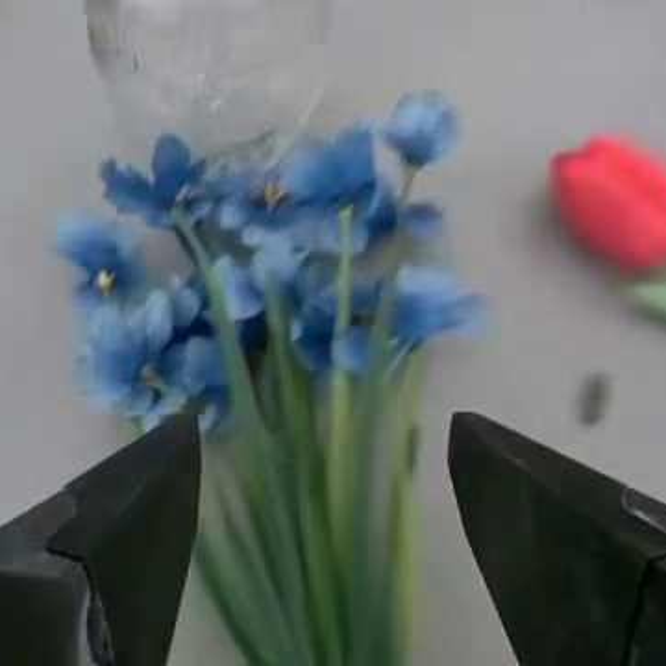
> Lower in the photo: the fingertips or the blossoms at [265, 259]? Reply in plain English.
The fingertips are lower in the photo.
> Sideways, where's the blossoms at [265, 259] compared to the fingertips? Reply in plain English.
Lining my fingers up with the blossoms at [265, 259] takes a sideways move of 1.2 centimeters to the left.
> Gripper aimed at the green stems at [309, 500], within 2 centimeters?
Nope.
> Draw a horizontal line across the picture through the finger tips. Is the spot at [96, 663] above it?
Nope.
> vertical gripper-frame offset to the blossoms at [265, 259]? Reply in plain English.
Measured in the wrist cam image, the blossoms at [265, 259]'s vertical distance from the end effector's aim line is 1.8 centimeters up.
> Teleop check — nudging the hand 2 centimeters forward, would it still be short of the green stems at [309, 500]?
Yep.
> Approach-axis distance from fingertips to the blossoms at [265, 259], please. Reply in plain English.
Moving straight along its axis, the tool tip reaches the level of the blossoms at [265, 259] after 7.4 centimeters.
